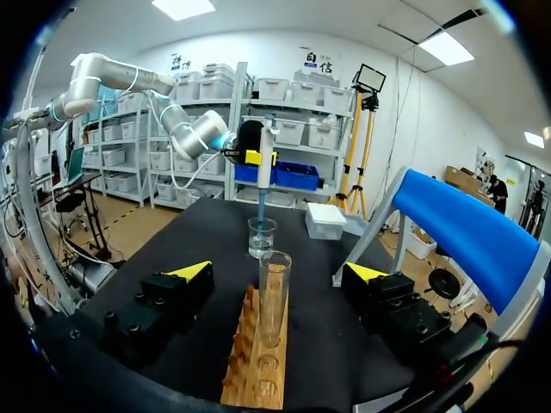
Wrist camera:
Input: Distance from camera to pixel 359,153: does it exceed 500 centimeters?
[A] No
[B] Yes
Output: A
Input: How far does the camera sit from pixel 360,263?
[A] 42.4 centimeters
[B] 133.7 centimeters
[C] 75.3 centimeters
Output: A
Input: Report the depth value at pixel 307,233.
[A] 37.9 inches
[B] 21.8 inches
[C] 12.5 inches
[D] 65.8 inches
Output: B
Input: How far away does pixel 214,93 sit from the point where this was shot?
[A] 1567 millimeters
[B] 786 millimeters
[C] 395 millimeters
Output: A
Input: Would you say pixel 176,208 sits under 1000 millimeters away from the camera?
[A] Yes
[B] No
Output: B
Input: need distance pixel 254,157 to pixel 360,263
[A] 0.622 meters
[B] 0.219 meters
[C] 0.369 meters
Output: C
